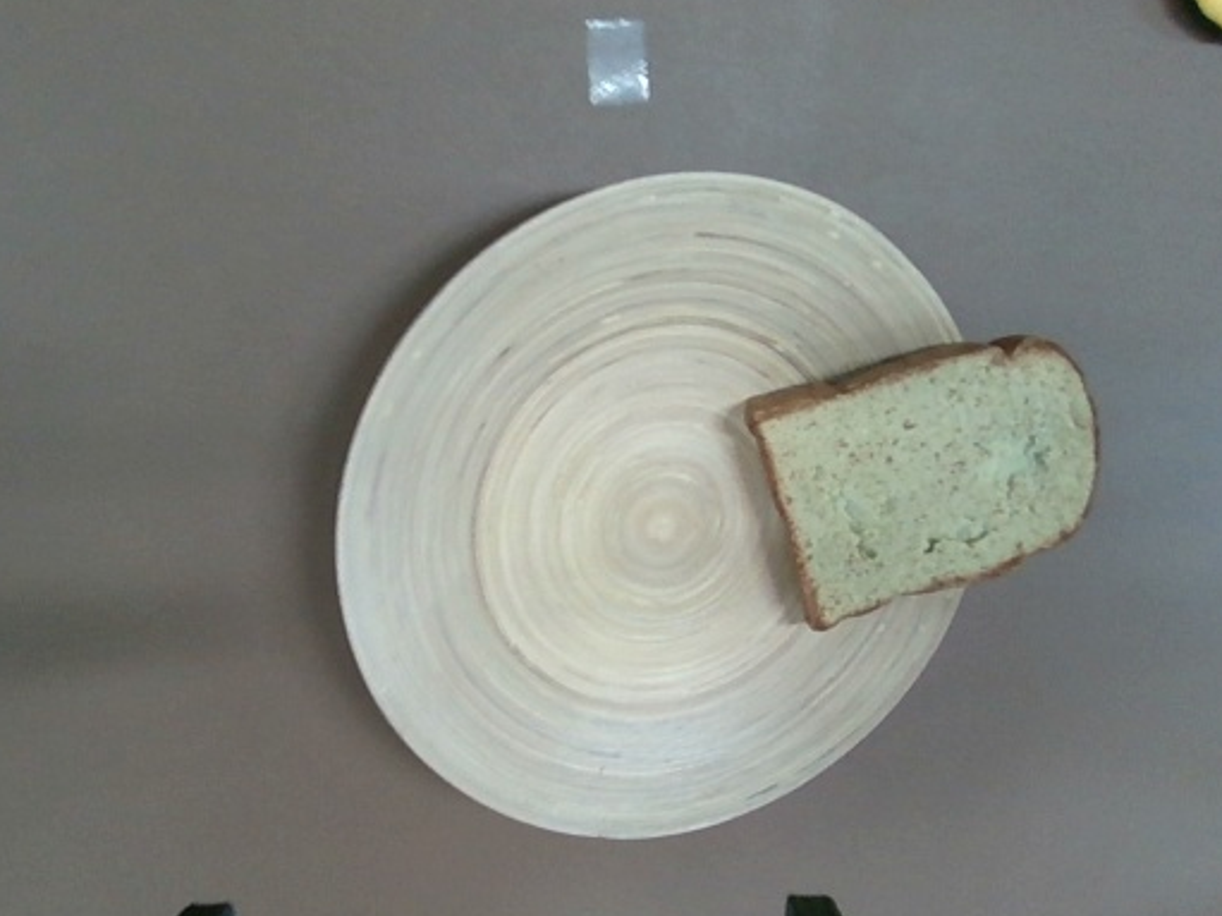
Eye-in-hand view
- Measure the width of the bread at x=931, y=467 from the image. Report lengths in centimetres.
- about 13.9 centimetres
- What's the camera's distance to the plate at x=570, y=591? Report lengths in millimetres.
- about 430 millimetres
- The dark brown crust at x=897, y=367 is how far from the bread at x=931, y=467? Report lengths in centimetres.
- about 4.8 centimetres
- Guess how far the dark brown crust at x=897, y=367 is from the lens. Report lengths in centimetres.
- about 40.1 centimetres
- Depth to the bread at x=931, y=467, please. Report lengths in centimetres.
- about 41.2 centimetres
